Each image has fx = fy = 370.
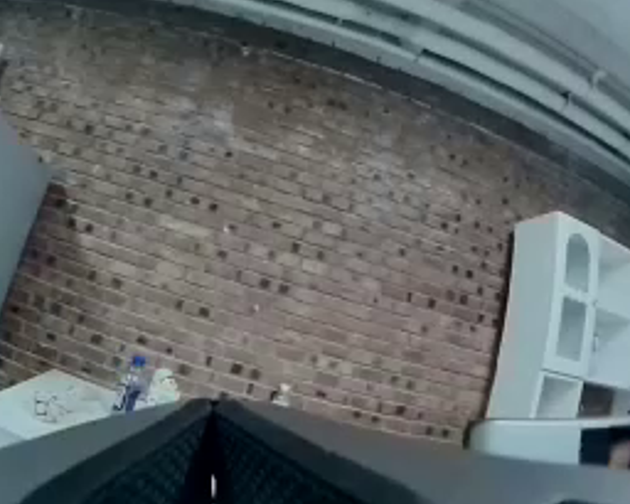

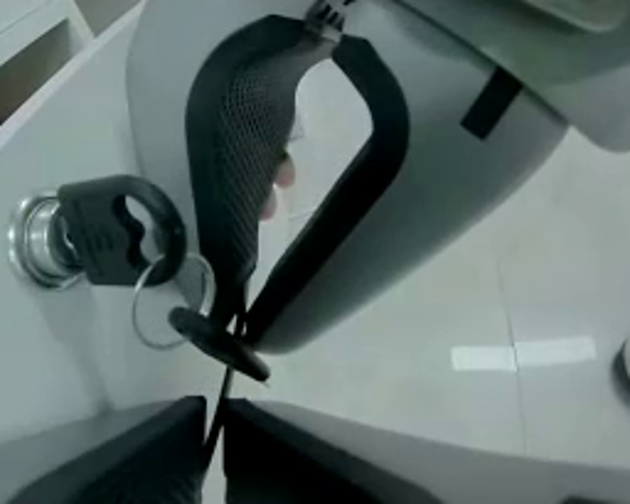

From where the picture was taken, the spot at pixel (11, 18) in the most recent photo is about 12 cm away.
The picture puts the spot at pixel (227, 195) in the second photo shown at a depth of 12 cm.
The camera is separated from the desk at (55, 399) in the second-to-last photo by 75 cm.
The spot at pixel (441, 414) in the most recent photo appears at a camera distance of 45 cm.
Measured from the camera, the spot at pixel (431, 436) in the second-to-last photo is 160 cm away.
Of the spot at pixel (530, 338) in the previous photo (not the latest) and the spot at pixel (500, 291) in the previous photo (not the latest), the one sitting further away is the spot at pixel (500, 291) in the previous photo (not the latest).
